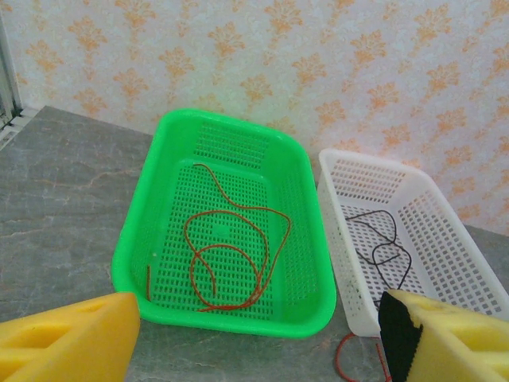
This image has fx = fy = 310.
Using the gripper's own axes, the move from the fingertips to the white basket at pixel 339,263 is 13.4 cm right, 24.2 cm down and 32.6 cm forward.
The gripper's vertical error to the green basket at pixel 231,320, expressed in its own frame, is 19.0 cm down.
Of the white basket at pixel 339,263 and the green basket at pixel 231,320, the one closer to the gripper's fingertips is the green basket.
